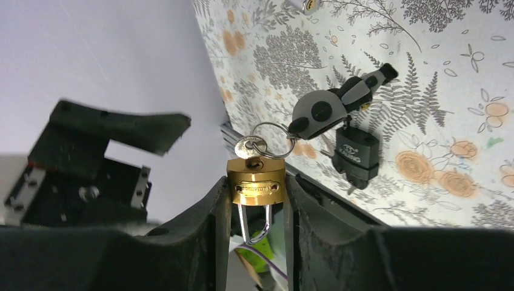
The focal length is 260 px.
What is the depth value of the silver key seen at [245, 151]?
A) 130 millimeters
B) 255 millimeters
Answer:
A
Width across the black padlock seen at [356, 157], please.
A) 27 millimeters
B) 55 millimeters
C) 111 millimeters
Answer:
B
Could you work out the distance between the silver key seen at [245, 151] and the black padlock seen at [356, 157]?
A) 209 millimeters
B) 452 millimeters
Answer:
A
